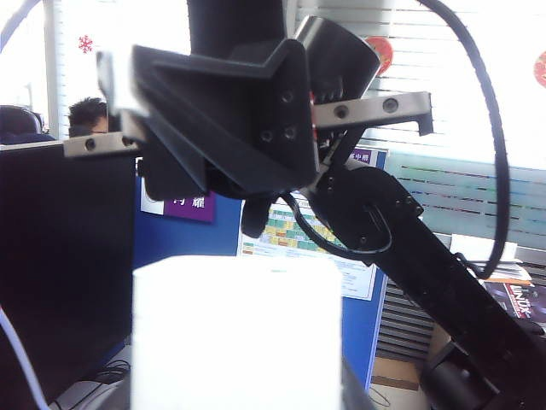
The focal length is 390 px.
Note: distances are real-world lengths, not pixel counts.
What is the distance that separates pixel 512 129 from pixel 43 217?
1.44 m

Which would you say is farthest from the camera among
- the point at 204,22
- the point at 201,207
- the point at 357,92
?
the point at 201,207

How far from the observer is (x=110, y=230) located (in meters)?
0.61

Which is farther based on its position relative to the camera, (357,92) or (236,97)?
(357,92)

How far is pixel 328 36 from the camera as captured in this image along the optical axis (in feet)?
0.83

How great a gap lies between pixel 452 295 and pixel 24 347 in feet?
1.60

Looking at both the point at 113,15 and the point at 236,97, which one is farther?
the point at 113,15

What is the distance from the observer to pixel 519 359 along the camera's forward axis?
33.4 cm

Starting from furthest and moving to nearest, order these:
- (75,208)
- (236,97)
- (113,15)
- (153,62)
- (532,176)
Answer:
(113,15), (532,176), (75,208), (236,97), (153,62)

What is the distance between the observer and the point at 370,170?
0.28m

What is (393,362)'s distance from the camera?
1.98 meters

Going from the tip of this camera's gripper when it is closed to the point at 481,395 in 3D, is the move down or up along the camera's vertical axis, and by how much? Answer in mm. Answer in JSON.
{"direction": "down", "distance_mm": 134}

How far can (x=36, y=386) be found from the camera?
49.4 centimetres

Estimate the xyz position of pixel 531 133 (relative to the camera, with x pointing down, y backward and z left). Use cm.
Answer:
(-25.0, -134.5, -87.0)

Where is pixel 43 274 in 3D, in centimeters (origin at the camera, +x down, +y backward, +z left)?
(8.6, -48.6, 29.6)

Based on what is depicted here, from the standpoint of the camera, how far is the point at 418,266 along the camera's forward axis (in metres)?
0.30

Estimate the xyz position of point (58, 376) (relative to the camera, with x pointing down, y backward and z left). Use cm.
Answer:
(23.8, -54.2, 31.0)

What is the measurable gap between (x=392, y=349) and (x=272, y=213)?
4.674 feet

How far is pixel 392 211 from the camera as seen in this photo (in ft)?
0.93

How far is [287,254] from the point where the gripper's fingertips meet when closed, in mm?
746

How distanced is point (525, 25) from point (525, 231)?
70.9 centimetres

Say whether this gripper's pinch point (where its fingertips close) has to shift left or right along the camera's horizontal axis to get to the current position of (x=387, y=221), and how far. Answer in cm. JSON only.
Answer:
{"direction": "right", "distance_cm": 8.8}

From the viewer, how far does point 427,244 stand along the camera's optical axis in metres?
0.29

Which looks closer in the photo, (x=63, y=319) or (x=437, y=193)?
(x=63, y=319)

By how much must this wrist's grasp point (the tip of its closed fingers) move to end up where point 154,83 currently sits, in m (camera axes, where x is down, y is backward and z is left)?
(-0.071, -0.011, 0.025)

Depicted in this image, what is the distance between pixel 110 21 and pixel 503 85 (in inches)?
62.09

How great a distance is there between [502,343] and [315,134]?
0.28 metres
